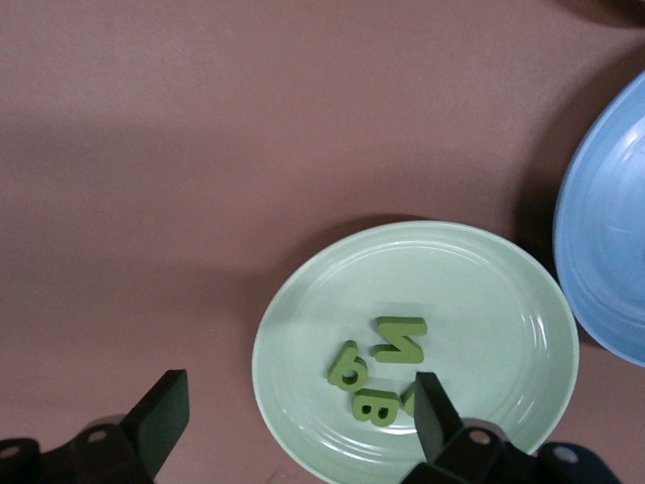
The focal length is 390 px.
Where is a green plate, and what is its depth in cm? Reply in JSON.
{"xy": [498, 343], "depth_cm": 25.6}
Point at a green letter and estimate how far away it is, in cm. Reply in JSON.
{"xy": [397, 330], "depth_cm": 24.7}
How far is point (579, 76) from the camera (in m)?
0.21
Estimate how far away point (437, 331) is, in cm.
25.5
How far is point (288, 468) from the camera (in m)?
0.30
